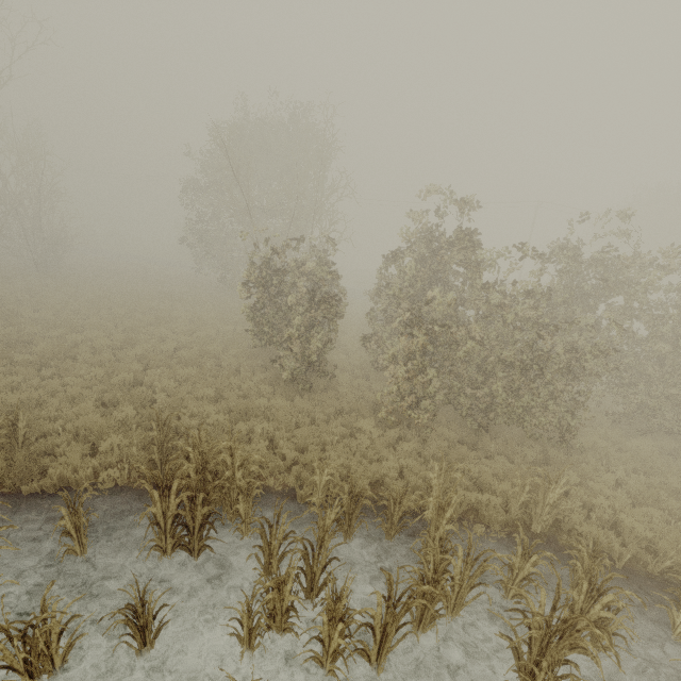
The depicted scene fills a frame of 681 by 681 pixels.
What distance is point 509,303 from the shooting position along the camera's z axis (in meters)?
9.96

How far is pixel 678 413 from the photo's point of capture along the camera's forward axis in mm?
11047

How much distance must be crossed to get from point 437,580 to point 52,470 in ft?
24.1

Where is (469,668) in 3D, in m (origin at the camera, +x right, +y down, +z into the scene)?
(1.83, 4.66, 4.83)

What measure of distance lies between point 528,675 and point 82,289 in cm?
2713

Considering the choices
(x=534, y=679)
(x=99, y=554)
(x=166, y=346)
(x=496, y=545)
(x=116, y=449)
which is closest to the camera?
(x=534, y=679)

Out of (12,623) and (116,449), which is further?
(116,449)

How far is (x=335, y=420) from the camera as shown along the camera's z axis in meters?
9.83

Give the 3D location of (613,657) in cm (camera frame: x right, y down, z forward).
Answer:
(413, 479, 516)

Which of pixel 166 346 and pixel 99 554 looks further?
pixel 166 346

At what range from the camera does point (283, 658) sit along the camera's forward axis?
4.71 m

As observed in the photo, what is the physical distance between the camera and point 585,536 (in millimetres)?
7227

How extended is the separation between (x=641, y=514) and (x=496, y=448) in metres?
3.15

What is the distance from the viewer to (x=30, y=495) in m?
6.51

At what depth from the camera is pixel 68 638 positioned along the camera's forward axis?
4.17 meters

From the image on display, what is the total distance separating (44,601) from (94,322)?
13994 mm

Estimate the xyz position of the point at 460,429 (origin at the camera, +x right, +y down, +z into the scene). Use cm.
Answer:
(363, 269, 1031)

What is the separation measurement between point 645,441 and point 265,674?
39.9 ft

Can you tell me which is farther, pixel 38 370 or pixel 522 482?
pixel 38 370

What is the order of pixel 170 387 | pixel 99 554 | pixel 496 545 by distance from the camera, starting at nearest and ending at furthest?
pixel 99 554 < pixel 496 545 < pixel 170 387

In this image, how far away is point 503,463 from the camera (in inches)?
354

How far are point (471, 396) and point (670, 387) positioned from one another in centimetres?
638

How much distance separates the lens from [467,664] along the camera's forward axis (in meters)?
4.88
